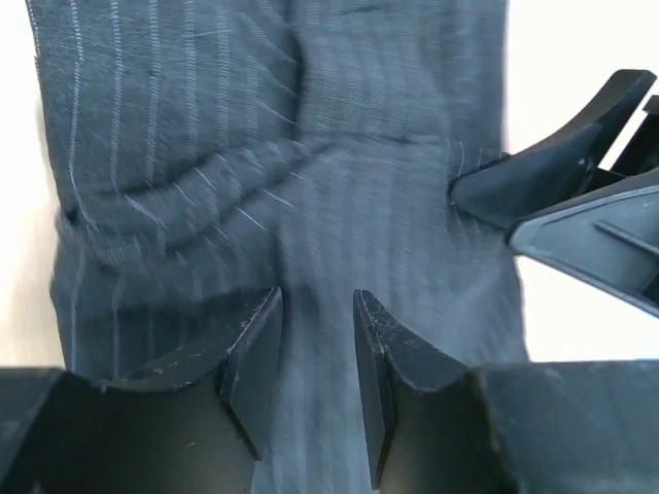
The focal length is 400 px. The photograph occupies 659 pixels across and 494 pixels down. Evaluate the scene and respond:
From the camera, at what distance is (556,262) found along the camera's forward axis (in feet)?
0.557

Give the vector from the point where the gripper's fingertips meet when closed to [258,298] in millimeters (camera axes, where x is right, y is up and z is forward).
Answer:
(-21, -1, -2)

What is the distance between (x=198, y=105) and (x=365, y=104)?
71 mm

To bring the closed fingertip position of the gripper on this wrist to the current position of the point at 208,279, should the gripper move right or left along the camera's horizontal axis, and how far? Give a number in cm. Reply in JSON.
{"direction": "left", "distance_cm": 3.9}

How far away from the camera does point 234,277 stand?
5.98 inches

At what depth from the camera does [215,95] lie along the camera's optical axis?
0.480 ft

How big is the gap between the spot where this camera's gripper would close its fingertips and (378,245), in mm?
47

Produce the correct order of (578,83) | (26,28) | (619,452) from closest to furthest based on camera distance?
(619,452), (26,28), (578,83)

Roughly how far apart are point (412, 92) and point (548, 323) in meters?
0.287

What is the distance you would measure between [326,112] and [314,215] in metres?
0.044

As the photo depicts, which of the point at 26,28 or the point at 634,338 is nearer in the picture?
the point at 26,28

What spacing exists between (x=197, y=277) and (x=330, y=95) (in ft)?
0.297

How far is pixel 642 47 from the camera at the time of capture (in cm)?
44.2

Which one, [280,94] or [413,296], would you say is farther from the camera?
[413,296]

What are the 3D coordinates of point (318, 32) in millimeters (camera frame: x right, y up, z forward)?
(-6, 92, 167)

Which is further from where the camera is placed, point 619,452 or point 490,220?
point 490,220

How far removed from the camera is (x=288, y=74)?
162 millimetres

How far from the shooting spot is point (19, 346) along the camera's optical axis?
12.9 cm

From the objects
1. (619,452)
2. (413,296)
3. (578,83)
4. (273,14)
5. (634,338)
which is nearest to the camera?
(619,452)

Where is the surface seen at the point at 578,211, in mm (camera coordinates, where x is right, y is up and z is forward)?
(99, 17, 162)

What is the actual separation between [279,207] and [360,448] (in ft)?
0.369

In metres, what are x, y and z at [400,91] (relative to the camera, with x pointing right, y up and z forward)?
(0.032, 0.076, 0.188)

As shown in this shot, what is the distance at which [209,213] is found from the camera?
0.146 metres

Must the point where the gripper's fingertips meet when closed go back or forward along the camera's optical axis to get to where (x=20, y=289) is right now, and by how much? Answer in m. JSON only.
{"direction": "back", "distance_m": 0.023}

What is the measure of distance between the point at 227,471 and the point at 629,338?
0.634 meters

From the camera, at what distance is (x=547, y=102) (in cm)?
32.3

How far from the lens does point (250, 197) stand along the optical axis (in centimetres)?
15.2
